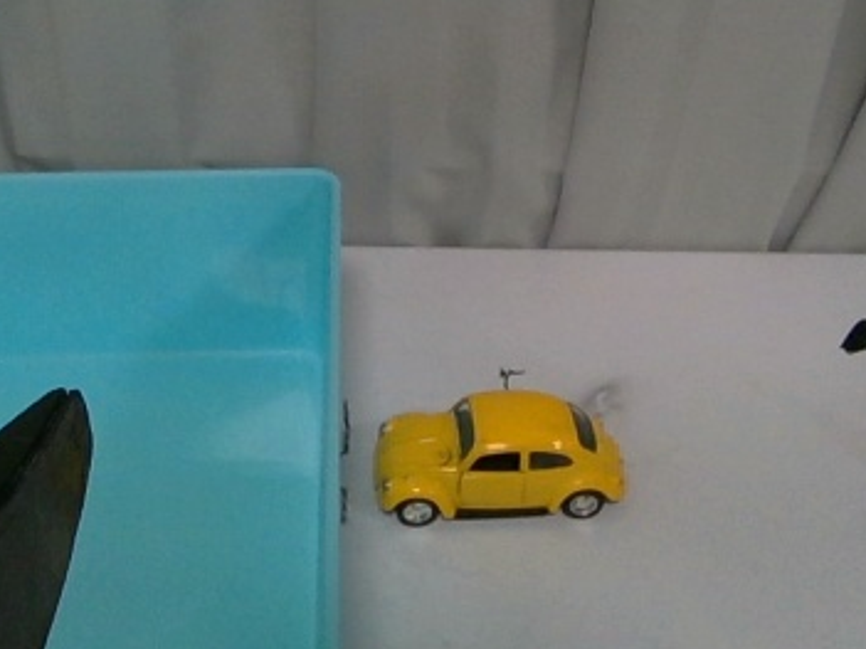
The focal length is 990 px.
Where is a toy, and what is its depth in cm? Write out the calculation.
Location: (516, 452)
Edge pixels: (377, 462), (618, 448)
Size in pixels = √((618 - 377)² + (462 - 448)²) = 241 px
Real size ≈ 10.1 cm
Distance = focal length × real size / size in pixels = 990 × 10.1 / 241 = 41.5 cm
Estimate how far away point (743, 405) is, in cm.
47.3
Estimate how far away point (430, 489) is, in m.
0.398
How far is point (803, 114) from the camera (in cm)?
51.6
